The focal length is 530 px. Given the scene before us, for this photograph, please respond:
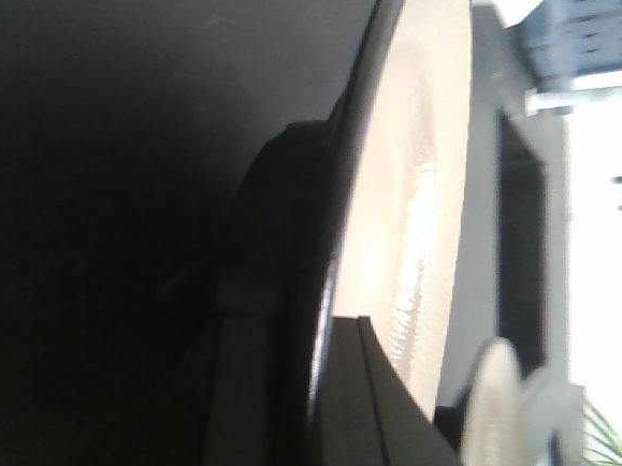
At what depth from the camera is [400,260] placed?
0.760 ft

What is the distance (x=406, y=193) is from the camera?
22.7 cm

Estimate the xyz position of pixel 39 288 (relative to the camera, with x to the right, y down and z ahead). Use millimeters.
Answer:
(-66, 13, 129)

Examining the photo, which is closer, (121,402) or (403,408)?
(403,408)

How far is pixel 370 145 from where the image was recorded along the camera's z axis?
0.180 metres

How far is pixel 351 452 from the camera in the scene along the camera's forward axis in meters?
0.068

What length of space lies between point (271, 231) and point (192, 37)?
0.118 meters

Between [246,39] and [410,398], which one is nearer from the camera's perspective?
[410,398]

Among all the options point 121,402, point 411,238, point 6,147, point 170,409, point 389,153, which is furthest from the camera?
point 411,238

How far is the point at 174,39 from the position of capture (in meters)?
0.178

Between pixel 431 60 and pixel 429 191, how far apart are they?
0.066 m

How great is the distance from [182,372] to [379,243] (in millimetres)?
144

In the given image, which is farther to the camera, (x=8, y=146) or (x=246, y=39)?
(x=246, y=39)

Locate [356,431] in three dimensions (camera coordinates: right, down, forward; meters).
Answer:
(0.006, 0.026, 0.071)

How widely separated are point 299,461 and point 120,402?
0.333 feet

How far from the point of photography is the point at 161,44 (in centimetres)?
17.3

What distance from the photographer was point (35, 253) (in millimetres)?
128

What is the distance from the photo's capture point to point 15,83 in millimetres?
122

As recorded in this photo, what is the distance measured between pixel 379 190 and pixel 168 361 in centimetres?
9.7

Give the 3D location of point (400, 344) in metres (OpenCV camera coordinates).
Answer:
(0.039, 0.048, 0.235)

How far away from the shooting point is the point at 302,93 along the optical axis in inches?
8.94

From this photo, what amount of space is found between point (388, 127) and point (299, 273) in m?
0.118

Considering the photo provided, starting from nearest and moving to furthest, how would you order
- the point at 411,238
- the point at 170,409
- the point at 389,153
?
the point at 170,409 < the point at 389,153 < the point at 411,238
